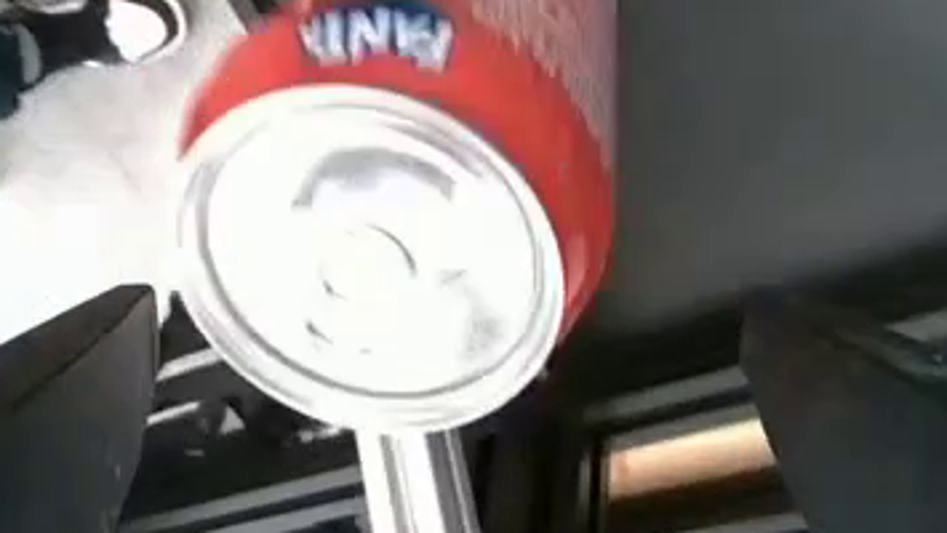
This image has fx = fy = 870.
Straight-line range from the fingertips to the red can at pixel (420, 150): 2 centimetres.
